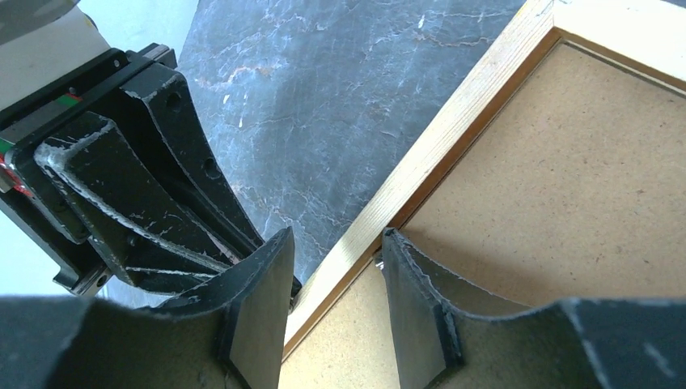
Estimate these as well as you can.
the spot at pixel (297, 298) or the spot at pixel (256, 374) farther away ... the spot at pixel (297, 298)
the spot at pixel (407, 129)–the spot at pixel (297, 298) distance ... 105 mm
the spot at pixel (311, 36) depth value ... 241 mm
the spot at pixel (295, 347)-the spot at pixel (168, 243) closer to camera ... the spot at pixel (168, 243)
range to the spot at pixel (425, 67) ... 168 mm
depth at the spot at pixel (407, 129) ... 171 mm
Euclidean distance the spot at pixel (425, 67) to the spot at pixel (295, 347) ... 160 mm
